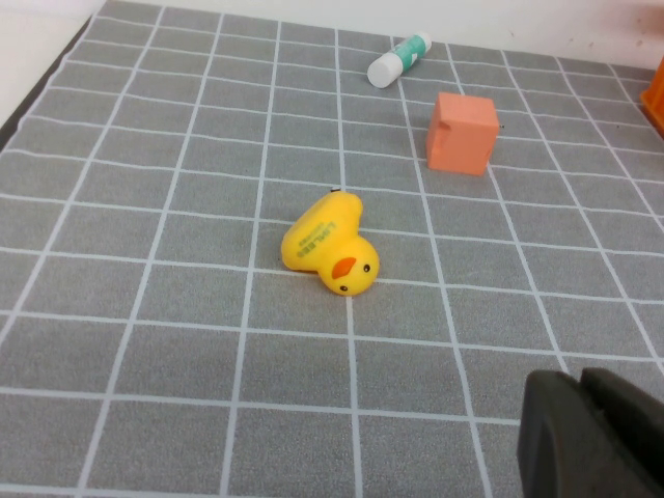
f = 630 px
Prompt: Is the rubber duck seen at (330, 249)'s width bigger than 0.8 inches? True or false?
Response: true

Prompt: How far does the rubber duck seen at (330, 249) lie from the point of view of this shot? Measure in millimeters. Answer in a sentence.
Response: In this image, the depth of the rubber duck seen at (330, 249) is roughly 298 millimeters.

